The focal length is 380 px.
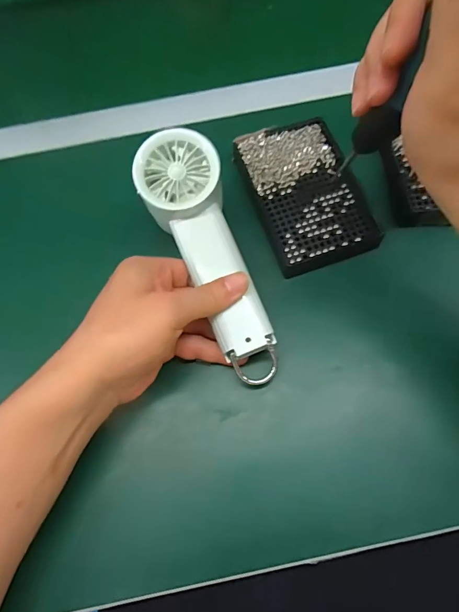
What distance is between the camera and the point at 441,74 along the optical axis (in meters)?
0.157

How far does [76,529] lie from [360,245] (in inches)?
12.37

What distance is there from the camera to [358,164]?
1.141ft

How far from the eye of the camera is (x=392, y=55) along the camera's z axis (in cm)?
18.0

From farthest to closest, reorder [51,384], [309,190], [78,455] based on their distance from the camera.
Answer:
[309,190], [78,455], [51,384]

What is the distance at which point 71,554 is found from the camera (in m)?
0.276

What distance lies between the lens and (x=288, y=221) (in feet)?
1.098

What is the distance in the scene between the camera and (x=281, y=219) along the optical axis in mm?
336

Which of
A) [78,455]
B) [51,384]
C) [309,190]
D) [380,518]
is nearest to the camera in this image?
[51,384]

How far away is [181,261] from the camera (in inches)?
11.51

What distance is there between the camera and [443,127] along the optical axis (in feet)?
0.569

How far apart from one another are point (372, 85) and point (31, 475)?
11.38 inches

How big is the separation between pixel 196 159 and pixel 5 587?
0.319m

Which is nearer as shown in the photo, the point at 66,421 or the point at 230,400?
the point at 66,421

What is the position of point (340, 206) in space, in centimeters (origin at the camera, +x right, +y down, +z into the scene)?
(9.7, -8.8, 33.8)

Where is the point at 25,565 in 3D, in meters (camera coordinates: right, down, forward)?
(-0.139, 0.177, 0.262)

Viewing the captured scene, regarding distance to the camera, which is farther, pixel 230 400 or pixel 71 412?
pixel 230 400

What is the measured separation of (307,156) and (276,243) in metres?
0.093

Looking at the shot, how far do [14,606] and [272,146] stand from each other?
0.407 metres

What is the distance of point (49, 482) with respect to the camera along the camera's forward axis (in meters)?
0.242

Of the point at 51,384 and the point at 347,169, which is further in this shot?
the point at 347,169

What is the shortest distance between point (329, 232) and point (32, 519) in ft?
0.992

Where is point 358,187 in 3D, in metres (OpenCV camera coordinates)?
(0.115, -0.106, 0.342)
